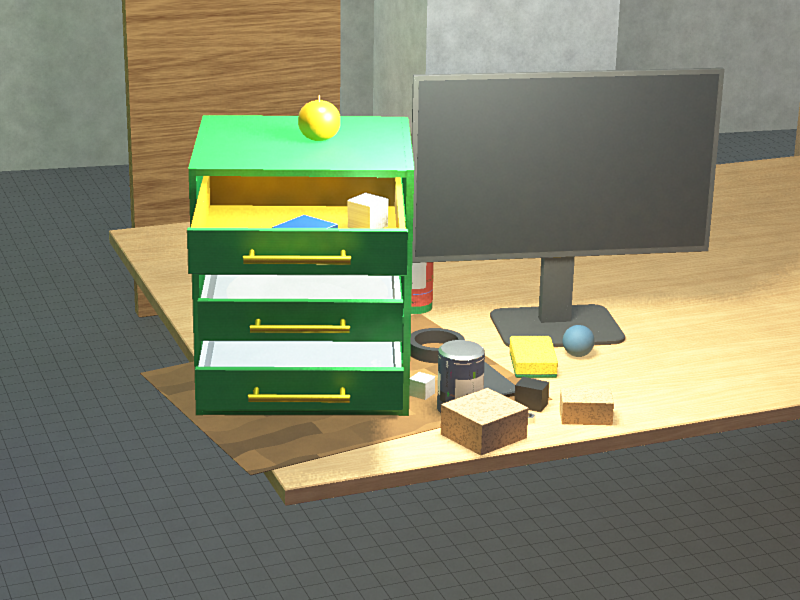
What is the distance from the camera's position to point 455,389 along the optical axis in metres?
2.768

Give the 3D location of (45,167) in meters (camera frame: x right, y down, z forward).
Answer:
(-1.267, -0.473, 6.239)

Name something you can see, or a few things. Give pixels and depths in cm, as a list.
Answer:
- can (459,370): 275.5 cm
- box (484,421): 266.8 cm

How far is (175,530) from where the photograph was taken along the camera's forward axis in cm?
385.6

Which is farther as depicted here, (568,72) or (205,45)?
(205,45)

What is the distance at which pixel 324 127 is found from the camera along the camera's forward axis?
2745 millimetres

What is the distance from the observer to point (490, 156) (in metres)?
3.001

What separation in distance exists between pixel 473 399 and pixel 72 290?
8.732 feet

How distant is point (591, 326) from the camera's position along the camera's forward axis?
3.134 m

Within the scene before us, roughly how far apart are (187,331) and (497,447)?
0.692 m

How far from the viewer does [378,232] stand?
2431 mm

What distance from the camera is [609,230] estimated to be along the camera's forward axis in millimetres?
3088

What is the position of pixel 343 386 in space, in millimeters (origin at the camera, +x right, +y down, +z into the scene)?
(-84, 128, 2587)

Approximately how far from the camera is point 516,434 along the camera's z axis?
2.716m

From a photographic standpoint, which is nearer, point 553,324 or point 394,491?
point 553,324

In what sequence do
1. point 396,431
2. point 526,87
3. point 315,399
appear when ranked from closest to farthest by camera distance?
point 315,399
point 396,431
point 526,87

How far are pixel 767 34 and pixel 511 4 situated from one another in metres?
2.348

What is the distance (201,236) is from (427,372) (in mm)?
657
